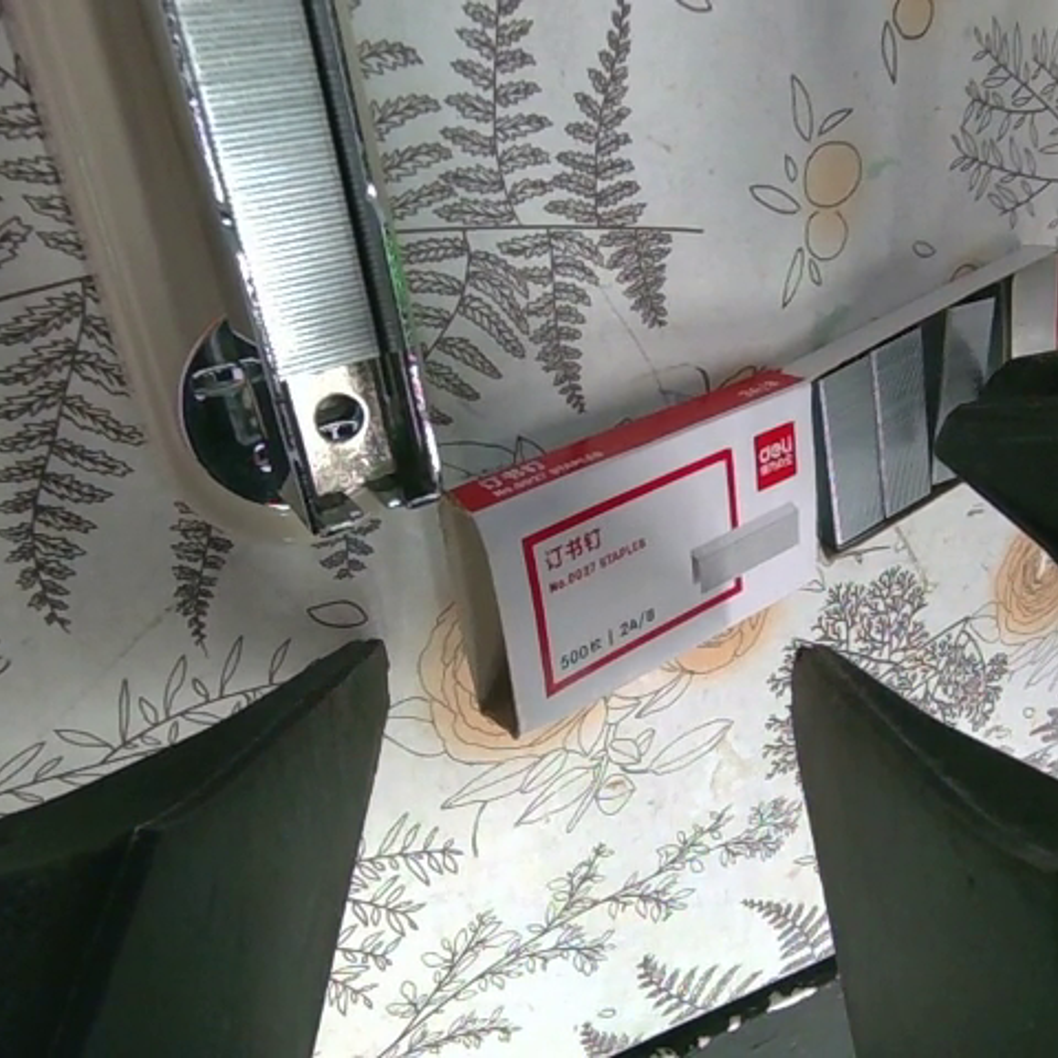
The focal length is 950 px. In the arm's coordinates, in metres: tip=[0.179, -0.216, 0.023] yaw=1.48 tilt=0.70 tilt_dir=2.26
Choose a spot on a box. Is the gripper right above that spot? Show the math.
Box: pixel (629, 541)
Going straight down, the gripper lands at: (590, 658)
Error right in the picture ≈ 0.006 m
Error up in the picture ≈ 0.019 m
Picture right, in the arm's axes = (cos(yaw), sin(yaw)) = (cos(1.48), sin(1.48)) = (0.091, 0.996)
Picture up, in the arm's axes = (-sin(yaw), cos(yaw)) = (-0.996, 0.091)
Move = error right × picture right + error up × picture up = 0.006 × (0.091, 0.996) + 0.019 × (-0.996, 0.091) = (-0.018, 0.008) m
Target = tip + move = (0.179, -0.216) + (-0.018, 0.008) = (0.161, -0.208) m
Length of the move = √((-0.018)² + 0.008²) = 0.01970 m
Lined up (within 0.02 m)? 0.01970 < 0.02, so yes
